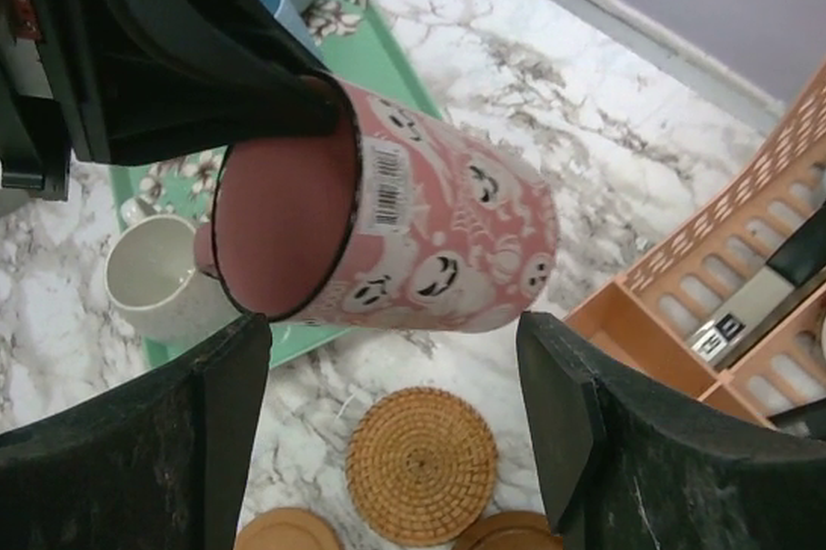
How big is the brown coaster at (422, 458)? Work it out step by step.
Real size ≈ 10.5 cm
Edges: (367, 520), (476, 411)
Apparent size = √((476 - 367)² + (520 - 411)²) = 154 px
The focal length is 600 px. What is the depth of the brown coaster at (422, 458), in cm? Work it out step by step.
Distance = focal length × real size / apparent size = 600 × 10.5 / 154 = 40.9 cm
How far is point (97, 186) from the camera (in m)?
0.594
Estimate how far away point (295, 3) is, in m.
0.607
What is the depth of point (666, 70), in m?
0.538
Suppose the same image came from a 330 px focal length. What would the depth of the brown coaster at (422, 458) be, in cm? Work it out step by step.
Distance = focal length × real size / apparent size = 330 × 10.5 / 154 = 22.5 cm
